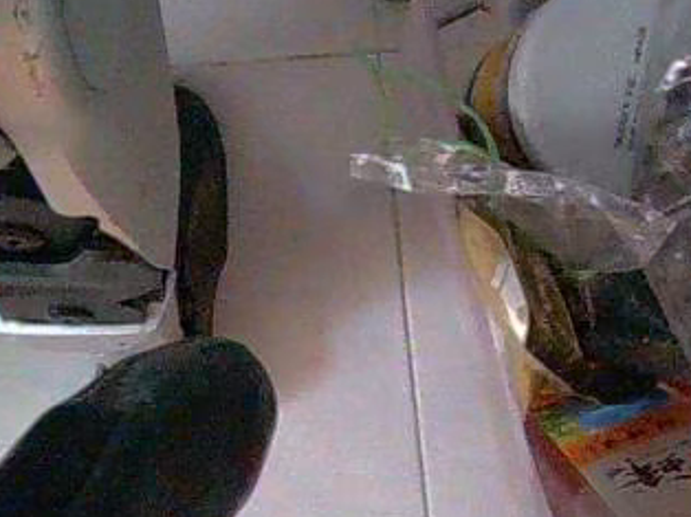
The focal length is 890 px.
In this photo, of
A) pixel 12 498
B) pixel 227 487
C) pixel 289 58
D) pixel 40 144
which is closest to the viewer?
pixel 12 498

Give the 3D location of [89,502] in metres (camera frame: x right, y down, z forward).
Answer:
(-0.019, 0.018, 0.066)

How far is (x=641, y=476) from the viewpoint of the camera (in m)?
0.265

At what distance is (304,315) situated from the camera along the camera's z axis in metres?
0.602

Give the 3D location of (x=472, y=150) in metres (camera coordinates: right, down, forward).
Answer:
(0.039, -0.033, 0.274)

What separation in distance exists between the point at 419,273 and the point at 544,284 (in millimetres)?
317

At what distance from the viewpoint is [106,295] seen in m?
0.362

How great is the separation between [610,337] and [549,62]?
0.309 feet

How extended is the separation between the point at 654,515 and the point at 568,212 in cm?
9.2

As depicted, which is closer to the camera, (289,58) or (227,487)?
(227,487)

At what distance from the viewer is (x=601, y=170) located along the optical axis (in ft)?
0.863

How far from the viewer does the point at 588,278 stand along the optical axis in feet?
0.922

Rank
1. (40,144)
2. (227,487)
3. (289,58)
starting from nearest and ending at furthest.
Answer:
1. (227,487)
2. (40,144)
3. (289,58)

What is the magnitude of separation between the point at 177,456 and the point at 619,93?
0.715 ft

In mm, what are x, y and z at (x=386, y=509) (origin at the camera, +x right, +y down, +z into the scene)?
(27, 170, 596)

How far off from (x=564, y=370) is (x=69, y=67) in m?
0.185

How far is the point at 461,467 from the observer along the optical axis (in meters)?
0.595

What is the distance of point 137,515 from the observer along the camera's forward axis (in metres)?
0.069

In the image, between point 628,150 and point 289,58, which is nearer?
point 628,150

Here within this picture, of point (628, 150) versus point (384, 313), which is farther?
point (384, 313)

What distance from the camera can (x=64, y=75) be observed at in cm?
19.3

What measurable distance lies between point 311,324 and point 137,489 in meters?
0.533

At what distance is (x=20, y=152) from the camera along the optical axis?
0.221m
